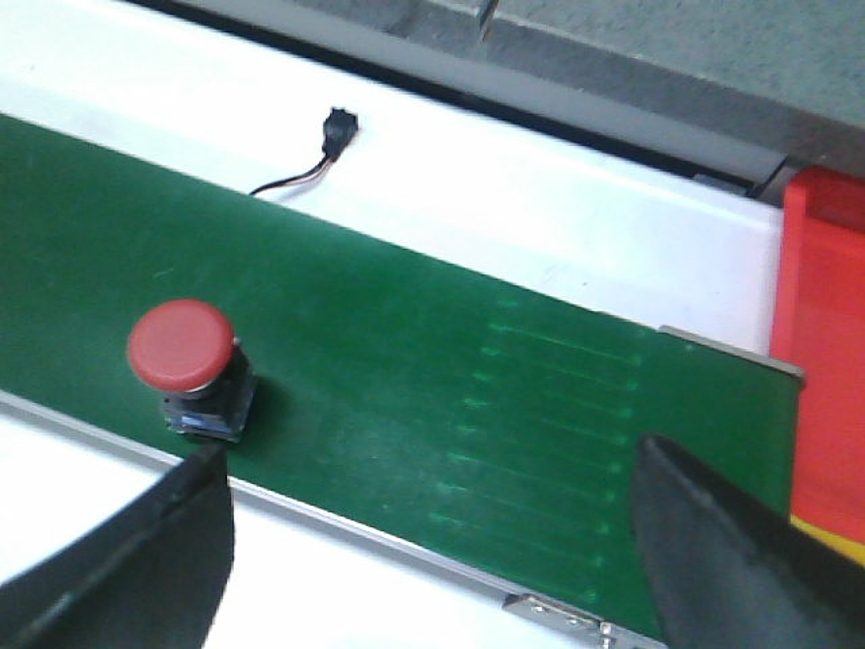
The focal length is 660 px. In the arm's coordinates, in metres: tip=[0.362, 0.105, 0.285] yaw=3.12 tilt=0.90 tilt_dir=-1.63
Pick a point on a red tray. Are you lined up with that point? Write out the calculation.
Red tray: at (818, 331)
Going straight down, the gripper lands at: (426, 638)
Error right in the image ≈ 0.258 m
Error up in the image ≈ 0.177 m
Image right, in the arm's axes = (cos(yaw), sin(yaw)) = (cos(3.12), sin(3.12)) = (-1.000, 0.022)
Image up, in the arm's axes = (-sin(yaw), cos(yaw)) = (-0.022, -1.000)
Move = error right · image right + error up · image up = 0.258 · (-1.000, 0.022) + 0.177 · (-0.022, -1.000) = (-0.262, -0.171) m
Target = tip + move = (0.362, 0.105) + (-0.262, -0.171) = (0.100, -0.066) m
Distance to move = √((-0.262)² + (-0.171)²) = 0.313 m
Lined up (within 0.02 m)? 0.313 ≥ 0.02, so no
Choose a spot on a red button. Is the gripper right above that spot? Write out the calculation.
Red button: at (181, 344)
Going straight down, the gripper lands at: (426, 638)
Error right in the image ≈ -0.096 m
Error up in the image ≈ 0.091 m
Image right, in the arm's axes = (cos(yaw), sin(yaw)) = (cos(3.12), sin(3.12)) = (-1.000, 0.022)
Image up, in the arm's axes = (-sin(yaw), cos(yaw)) = (-0.022, -1.000)
Move = error right · image right + error up · image up = -0.096 · (-1.000, 0.022) + 0.091 · (-0.022, -1.000) = (0.094, -0.093) m
Target = tip + move = (0.362, 0.105) + (0.094, -0.093) = (0.456, 0.012) m
Distance to move = √(0.094² + (-0.093)²) = 0.132 m
Lined up (within 0.02 m)? 0.132 ≥ 0.02, so no
